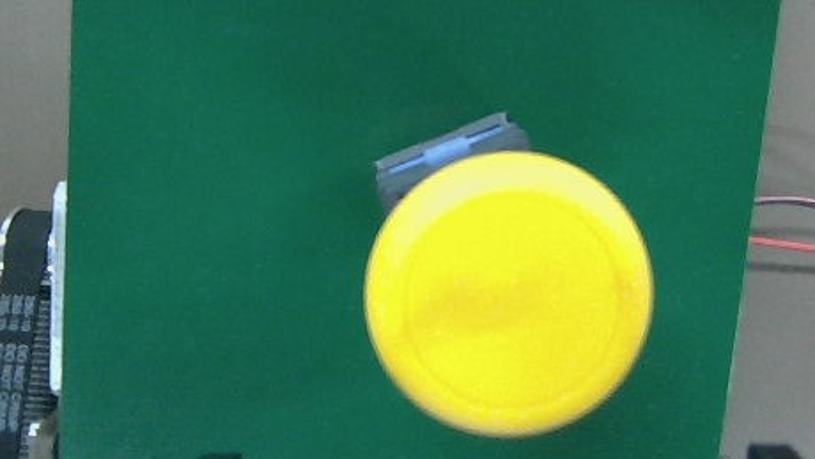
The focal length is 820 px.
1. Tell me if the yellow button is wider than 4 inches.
no
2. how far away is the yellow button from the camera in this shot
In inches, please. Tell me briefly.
5.5 inches.
